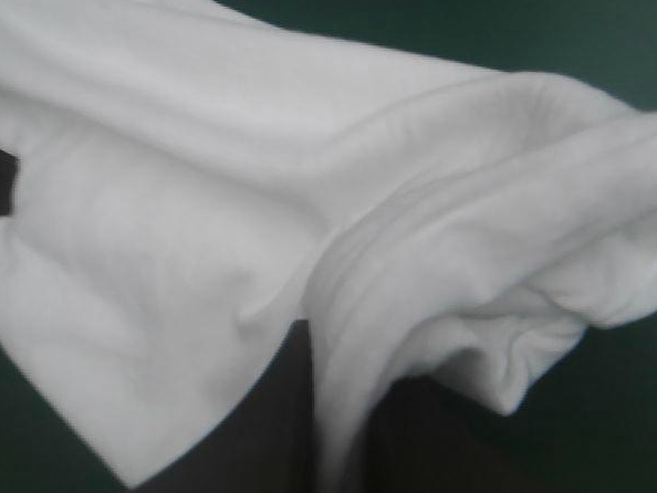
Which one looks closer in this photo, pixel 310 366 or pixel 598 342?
pixel 310 366

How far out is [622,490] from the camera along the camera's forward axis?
136 millimetres

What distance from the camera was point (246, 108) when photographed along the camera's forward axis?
16.3 cm

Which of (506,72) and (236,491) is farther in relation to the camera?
(506,72)

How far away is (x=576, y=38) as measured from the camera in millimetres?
141

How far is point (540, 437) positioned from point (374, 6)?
0.132 meters

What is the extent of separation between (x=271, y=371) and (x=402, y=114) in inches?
3.15

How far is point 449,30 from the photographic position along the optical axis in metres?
0.156

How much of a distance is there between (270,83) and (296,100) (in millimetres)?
10

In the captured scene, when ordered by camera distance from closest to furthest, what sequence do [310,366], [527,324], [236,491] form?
1. [236,491]
2. [310,366]
3. [527,324]

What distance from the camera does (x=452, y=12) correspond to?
155 mm

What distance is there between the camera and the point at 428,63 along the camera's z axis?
14.8cm

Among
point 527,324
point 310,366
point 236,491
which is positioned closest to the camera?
point 236,491

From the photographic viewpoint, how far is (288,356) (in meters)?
0.101

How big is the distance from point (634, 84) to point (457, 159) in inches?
1.84

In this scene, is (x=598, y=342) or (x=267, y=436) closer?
(x=267, y=436)

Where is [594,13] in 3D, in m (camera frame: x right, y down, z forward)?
(0.069, -0.060, 0.139)

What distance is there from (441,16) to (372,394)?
0.116m

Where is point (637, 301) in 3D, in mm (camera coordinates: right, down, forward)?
(69, 12, 124)

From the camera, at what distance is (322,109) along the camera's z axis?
156mm

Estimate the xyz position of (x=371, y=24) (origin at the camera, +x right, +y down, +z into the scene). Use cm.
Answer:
(1.3, -6.9, 16.7)

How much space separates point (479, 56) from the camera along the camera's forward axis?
0.152 meters

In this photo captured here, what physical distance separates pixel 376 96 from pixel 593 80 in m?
0.056
